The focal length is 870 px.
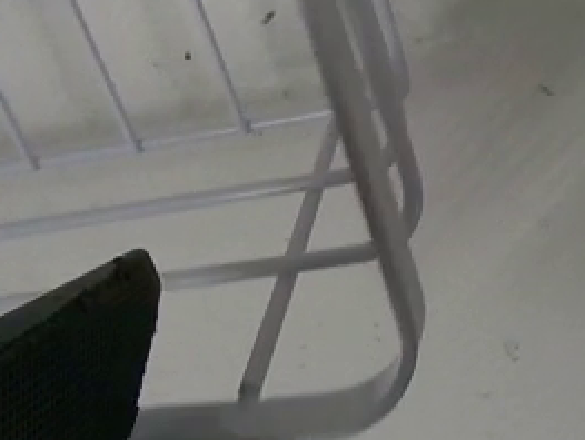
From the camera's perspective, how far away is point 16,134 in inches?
10.72

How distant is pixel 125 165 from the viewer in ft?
0.89

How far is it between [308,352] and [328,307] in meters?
0.02

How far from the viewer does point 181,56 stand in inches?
9.64

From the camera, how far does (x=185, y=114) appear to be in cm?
25.5

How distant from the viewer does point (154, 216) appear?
0.28 metres

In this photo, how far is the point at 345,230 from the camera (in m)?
0.26

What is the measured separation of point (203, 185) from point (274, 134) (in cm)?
3.0

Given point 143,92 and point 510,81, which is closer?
point 510,81

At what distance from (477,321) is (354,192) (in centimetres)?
6.1

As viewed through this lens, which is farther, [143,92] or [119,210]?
[119,210]

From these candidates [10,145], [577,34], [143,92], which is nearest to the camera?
[577,34]

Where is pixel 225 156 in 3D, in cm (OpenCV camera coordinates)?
(-1.8, -1.9, 25.9)

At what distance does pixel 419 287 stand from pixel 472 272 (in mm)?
17

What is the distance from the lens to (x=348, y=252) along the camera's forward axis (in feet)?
0.87

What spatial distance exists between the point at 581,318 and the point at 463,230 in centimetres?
4.7

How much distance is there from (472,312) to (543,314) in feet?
0.07

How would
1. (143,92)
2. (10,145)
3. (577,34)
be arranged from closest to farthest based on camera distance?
(577,34) < (143,92) < (10,145)

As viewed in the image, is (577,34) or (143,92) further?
(143,92)

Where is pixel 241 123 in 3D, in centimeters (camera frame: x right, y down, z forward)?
(-1.4, -2.7, 25.1)

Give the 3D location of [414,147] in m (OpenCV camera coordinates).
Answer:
(0.034, -0.020, 0.241)

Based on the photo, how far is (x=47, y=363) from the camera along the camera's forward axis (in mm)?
114

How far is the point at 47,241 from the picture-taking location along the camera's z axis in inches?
11.56
